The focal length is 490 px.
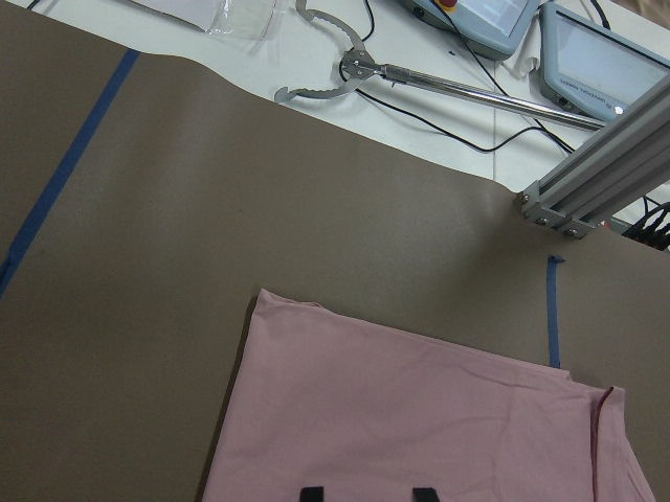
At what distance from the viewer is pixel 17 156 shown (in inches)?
12.93

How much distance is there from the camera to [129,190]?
344 millimetres

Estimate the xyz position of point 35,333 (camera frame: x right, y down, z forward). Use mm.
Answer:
(-177, 47, 286)

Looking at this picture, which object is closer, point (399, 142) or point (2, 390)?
point (2, 390)

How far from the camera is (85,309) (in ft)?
0.99

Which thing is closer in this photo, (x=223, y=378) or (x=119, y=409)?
(x=119, y=409)

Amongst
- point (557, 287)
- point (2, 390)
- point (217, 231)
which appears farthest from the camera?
point (557, 287)

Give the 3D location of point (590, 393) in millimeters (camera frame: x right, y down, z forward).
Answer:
(209, 114, 397)

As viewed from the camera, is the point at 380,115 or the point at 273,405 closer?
the point at 273,405

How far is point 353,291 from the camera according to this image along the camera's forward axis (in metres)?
0.37

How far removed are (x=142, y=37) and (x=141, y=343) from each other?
1.304 ft

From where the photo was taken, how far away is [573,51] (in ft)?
2.53

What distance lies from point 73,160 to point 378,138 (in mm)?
354

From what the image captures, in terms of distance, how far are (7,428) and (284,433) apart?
0.15 metres

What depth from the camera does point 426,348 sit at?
14.39 inches

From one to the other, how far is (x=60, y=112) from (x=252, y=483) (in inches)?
11.44

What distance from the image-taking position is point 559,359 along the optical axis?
1.320 feet

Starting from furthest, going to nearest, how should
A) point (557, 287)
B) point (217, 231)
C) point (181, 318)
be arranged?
point (557, 287)
point (217, 231)
point (181, 318)

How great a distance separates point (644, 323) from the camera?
1.483ft

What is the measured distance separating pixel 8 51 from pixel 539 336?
471mm

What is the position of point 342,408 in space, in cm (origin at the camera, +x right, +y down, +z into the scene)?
(0.5, 10.3, 32.5)

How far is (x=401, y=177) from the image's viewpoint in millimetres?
432

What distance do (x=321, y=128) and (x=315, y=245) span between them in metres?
0.12
